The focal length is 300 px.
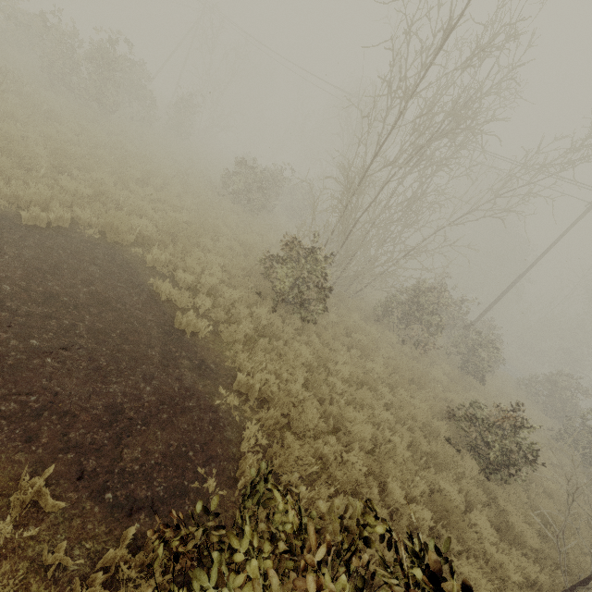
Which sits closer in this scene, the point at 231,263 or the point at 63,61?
the point at 231,263

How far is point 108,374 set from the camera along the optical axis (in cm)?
453

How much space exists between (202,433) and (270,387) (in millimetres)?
1998

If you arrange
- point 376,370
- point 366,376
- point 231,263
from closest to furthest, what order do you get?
point 366,376
point 376,370
point 231,263

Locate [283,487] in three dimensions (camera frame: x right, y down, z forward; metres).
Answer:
(-0.10, 1.56, 2.41)

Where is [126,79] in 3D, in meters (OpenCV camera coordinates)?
(-10.90, -13.92, 19.00)

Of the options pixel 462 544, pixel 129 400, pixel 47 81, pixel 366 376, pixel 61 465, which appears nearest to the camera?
pixel 61 465

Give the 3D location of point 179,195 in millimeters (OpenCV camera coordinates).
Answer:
(-5187, -4485, 13227)

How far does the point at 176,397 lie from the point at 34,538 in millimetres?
2257

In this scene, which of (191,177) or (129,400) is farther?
(191,177)

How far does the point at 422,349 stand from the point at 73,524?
13.5 m

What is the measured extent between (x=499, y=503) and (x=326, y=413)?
477 centimetres

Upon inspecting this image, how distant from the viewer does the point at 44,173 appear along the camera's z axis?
308 inches

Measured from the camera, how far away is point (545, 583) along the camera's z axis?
19.1 feet

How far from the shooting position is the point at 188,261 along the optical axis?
25.8 feet

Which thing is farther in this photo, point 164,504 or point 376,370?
point 376,370

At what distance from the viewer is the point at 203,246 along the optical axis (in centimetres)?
1019

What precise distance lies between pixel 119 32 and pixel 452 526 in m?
23.7

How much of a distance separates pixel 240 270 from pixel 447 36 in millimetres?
7525

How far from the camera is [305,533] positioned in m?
2.37
